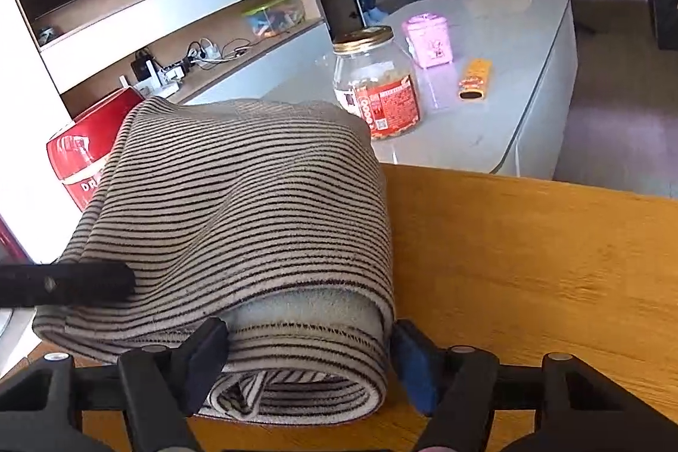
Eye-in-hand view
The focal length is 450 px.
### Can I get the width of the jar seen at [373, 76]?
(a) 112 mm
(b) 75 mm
a

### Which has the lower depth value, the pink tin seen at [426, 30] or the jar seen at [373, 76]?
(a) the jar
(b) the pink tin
a

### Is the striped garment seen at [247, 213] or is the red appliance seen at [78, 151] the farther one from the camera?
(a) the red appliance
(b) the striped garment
a

